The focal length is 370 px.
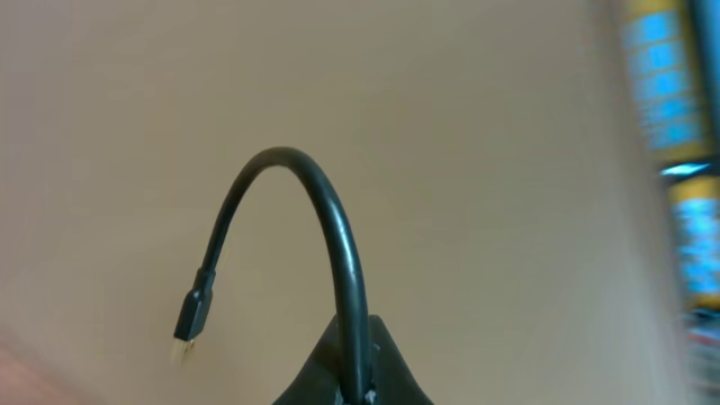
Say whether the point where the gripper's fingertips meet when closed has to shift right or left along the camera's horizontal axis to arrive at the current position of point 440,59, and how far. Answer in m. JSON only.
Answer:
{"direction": "right", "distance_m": 0.074}

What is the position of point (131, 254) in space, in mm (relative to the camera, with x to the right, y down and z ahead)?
(-258, 58, 406)

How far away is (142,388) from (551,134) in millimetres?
602

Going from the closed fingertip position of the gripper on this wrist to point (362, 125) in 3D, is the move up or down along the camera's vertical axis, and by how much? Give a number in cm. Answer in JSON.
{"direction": "up", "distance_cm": 11.0}

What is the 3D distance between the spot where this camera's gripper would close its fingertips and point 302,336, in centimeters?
40.4

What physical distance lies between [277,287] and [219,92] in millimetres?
227

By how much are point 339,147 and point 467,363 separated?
1.173 feet

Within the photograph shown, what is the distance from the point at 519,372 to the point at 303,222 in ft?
1.270

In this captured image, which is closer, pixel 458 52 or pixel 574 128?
pixel 458 52

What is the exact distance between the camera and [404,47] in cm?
32.9

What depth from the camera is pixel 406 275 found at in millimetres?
438

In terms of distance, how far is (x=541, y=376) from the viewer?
527 millimetres

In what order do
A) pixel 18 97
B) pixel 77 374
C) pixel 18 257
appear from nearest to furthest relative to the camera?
pixel 18 97
pixel 18 257
pixel 77 374

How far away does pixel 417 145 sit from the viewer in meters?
0.370

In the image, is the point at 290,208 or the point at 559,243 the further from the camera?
the point at 559,243

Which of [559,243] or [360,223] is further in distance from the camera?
[559,243]

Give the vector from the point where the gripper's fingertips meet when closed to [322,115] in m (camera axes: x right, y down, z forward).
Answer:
(-0.036, -0.119, 0.256)

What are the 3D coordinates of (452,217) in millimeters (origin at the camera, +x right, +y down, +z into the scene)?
(103, 16, 408)

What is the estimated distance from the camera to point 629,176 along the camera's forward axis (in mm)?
400

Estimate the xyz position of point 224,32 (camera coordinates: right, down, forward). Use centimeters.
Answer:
(-11.9, -14.9, 31.5)

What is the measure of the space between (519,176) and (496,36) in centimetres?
14.5

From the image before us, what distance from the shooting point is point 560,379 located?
534mm

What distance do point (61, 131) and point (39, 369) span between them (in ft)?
1.100

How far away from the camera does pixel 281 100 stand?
0.343 m

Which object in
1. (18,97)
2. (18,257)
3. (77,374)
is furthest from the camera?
(77,374)

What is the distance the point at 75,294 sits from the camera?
0.425 m

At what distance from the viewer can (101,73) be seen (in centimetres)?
32.7
